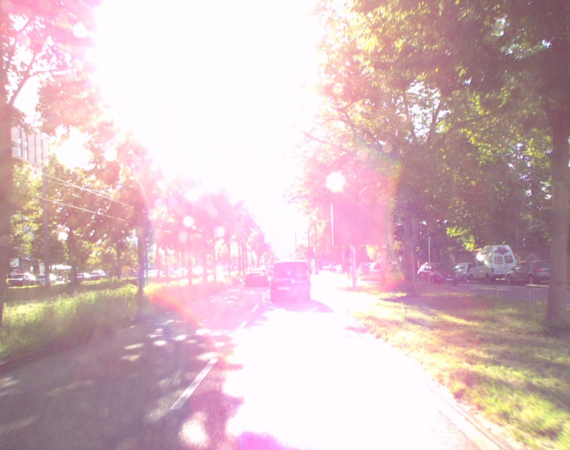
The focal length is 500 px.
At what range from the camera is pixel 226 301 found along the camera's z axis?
21.9 metres

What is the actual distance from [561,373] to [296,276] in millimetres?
14752

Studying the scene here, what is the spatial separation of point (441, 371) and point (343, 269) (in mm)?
51900

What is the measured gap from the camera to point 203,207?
1179 inches

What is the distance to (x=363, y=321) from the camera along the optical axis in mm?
13034

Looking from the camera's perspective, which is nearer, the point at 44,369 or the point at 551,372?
the point at 551,372

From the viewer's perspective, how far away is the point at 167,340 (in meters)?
10.7

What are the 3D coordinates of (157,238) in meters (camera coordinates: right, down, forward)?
(-16.55, 1.87, 64.82)

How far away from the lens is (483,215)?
43344 millimetres

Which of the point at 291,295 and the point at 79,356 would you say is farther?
the point at 291,295

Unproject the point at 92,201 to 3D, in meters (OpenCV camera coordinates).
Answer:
(-14.97, -1.77, 39.04)

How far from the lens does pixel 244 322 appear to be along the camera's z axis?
1391 centimetres

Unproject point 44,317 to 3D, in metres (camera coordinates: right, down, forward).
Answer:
(-5.72, 2.19, 11.70)

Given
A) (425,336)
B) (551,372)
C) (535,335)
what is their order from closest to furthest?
(551,372)
(535,335)
(425,336)

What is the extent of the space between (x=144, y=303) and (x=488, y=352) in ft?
36.1

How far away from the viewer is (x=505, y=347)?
8.12 metres

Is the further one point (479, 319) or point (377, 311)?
point (377, 311)

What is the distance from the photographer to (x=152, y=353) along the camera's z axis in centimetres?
883

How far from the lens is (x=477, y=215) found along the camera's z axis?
40258 millimetres

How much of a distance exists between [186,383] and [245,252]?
2470 inches

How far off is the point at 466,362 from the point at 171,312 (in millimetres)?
12107

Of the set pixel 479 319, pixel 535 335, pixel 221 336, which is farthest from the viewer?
pixel 479 319

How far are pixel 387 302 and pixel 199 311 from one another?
6534 mm
